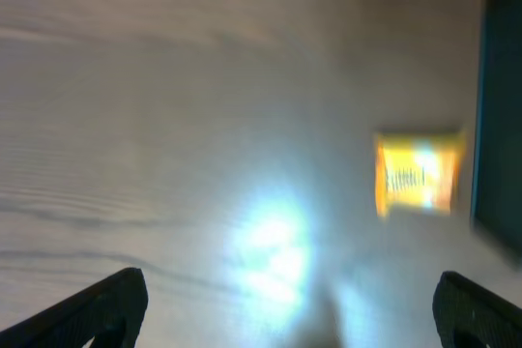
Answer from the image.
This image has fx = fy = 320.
### How far to the left or right of where the gripper is pointing is the yellow packet at pixel (417, 159), in cm?
Right 11 centimetres.

### In the direction the fingers point, how far is the yellow packet at pixel (417, 159) ahead of the jaws, in cm?
17 centimetres.

